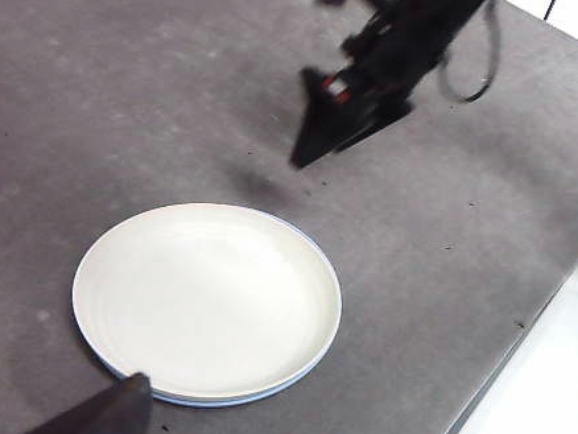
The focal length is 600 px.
(1) I'd like the distance from the camera to the white plate at pixel (213, 300).
Solution: 505 millimeters
(2) How wide must the gripper open to fit around the white plate at pixel (213, 300)?
Solution: 209 millimeters
